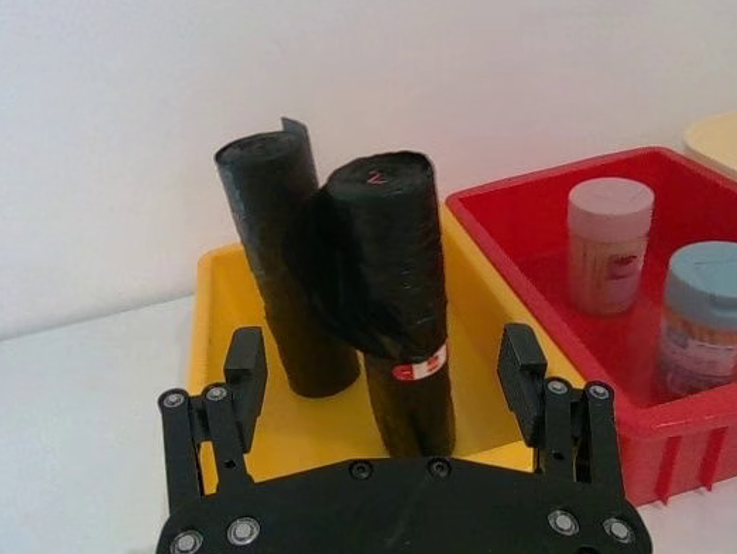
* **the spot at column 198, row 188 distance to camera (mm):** 434
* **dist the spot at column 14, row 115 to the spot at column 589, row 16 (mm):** 432
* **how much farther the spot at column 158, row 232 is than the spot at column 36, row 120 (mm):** 61
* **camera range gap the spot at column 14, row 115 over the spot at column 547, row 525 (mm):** 273
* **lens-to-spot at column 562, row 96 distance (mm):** 475
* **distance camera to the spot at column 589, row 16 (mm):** 445
